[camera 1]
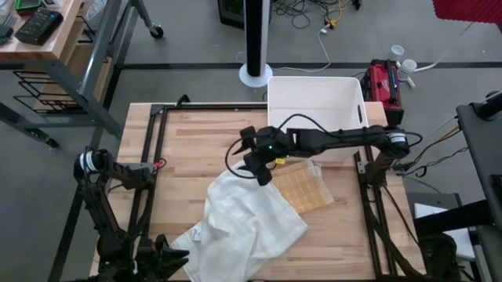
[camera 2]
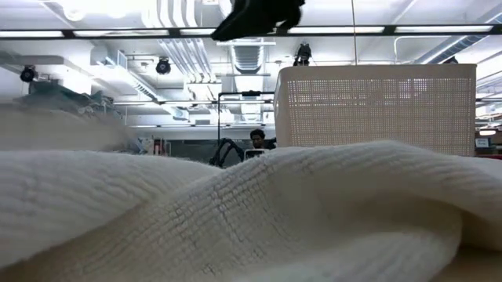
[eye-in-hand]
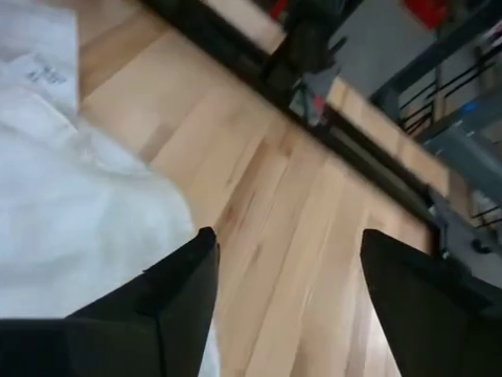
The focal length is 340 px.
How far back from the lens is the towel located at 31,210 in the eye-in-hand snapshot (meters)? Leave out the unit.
0.292
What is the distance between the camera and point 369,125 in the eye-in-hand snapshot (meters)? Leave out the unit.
0.587
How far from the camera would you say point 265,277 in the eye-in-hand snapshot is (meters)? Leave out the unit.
0.369
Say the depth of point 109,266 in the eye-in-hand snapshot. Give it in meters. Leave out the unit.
0.302
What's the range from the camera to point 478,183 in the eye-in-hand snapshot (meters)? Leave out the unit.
0.984
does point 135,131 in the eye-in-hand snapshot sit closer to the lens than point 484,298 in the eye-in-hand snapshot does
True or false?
False
